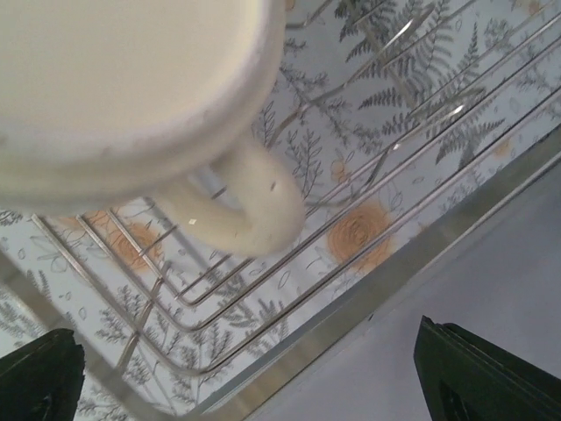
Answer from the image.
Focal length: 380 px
Question: Estimate the distance from the camera to the point at column 336, row 302. I need it in mm.
Answer: 254 mm from the camera.

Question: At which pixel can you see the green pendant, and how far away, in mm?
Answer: I can't find the green pendant in this picture.

Question: Can you tell how far the cream mug @ column 78, row 89 is from the camera? I need it in mm.
Answer: The cream mug @ column 78, row 89 sits about 66 mm away.

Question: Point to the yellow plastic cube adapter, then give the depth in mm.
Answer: I can't answer that: there isn't a yellow plastic cube adapter in the photo.

